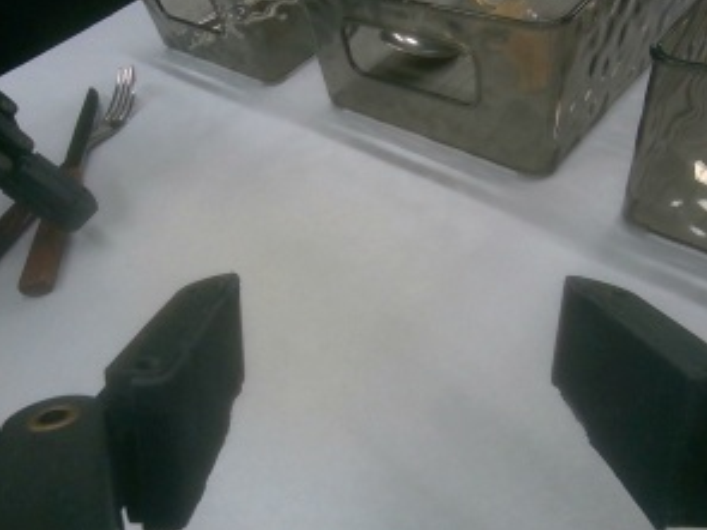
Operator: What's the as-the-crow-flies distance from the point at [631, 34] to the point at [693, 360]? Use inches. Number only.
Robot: 9.0
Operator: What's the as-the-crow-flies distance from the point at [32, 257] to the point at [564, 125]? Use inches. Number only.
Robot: 11.0
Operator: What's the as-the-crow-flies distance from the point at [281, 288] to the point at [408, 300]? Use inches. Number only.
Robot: 2.3
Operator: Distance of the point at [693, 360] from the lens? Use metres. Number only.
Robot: 0.069
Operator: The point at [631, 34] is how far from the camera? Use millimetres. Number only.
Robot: 243
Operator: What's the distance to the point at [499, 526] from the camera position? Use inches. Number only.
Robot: 6.2
